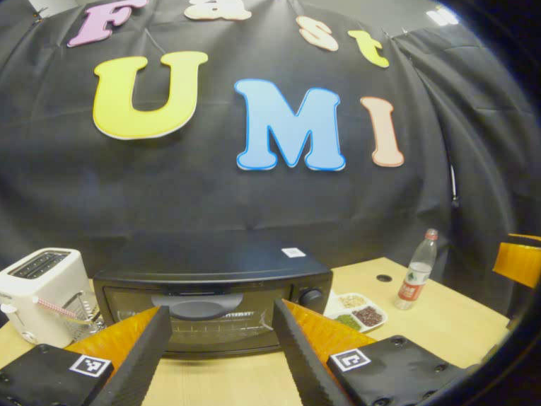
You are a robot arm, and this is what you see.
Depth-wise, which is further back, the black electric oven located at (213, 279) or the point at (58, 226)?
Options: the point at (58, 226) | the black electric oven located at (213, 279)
the point at (58, 226)
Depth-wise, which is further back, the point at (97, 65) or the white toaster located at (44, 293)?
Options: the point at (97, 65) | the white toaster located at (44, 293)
the point at (97, 65)
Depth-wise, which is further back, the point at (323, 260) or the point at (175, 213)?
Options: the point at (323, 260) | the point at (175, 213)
the point at (323, 260)
